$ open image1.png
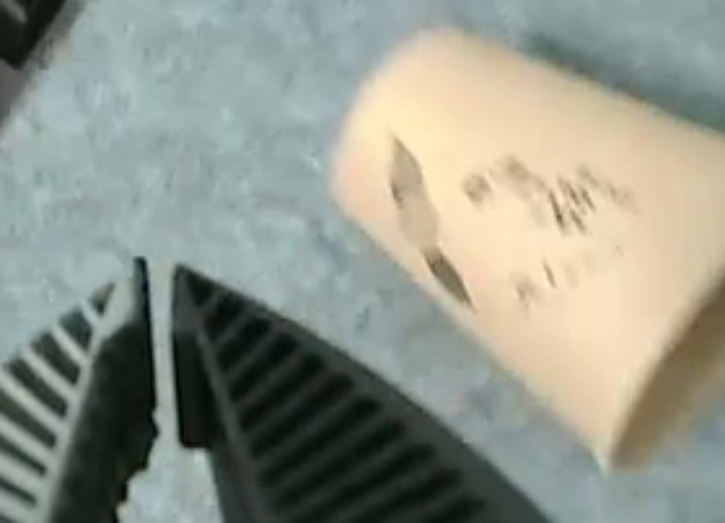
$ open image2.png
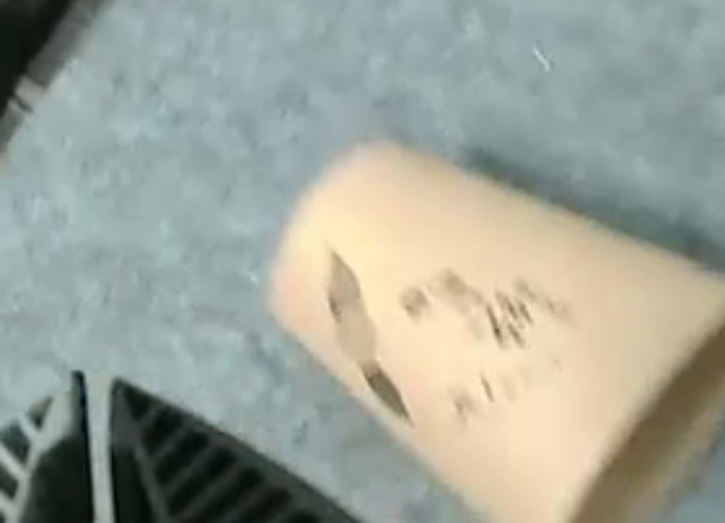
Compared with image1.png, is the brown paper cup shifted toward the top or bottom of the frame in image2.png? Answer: Bottom.
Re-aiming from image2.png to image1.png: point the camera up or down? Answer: Down.
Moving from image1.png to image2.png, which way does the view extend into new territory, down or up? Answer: Up.
